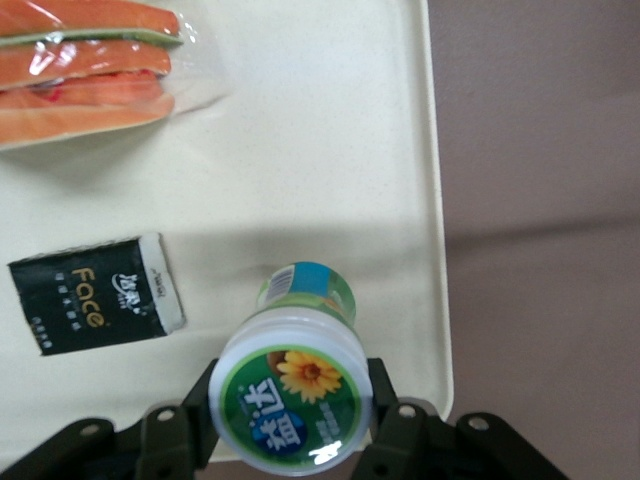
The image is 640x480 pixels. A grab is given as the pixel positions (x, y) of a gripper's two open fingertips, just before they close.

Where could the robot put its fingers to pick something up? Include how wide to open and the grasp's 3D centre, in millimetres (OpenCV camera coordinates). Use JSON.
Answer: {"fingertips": [[87, 223], [127, 349]], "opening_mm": 76, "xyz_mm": [-122, 27, 215]}

